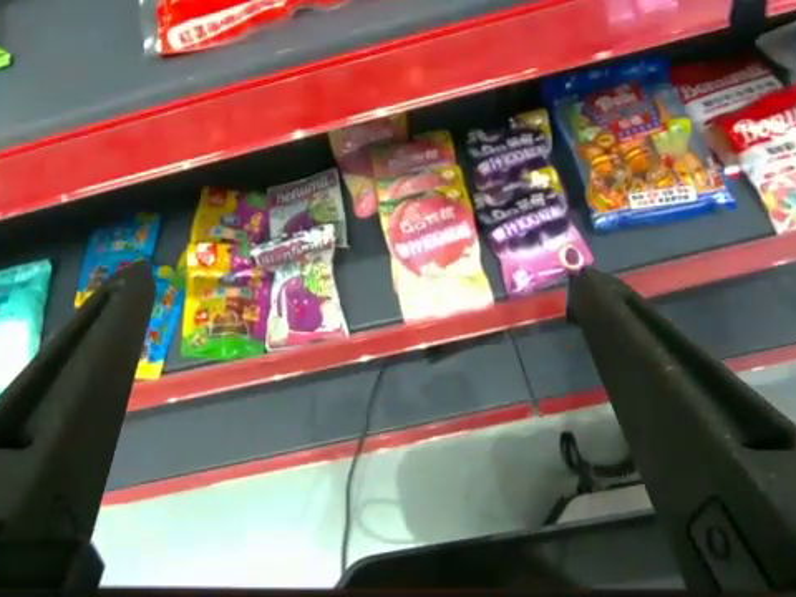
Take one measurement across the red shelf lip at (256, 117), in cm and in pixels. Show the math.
Real span: about 3.7 cm
Opposite edges: (247, 82), (264, 146)
Span in pixels = sqrt((264 - 247)^2 + (146 - 82)^2) = 66 px
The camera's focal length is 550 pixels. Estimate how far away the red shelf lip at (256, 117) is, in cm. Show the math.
Distance from the camera = focal length * real span / span in pixels = 550 * 3.7 / 66 = 30.8 cm
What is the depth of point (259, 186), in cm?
77.5
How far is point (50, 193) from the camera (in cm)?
35.0
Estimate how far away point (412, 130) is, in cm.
76.0
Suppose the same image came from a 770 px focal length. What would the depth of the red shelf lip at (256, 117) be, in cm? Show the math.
Distance from the camera = focal length * real span / span in pixels = 770 * 3.7 / 66 = 43.2 cm
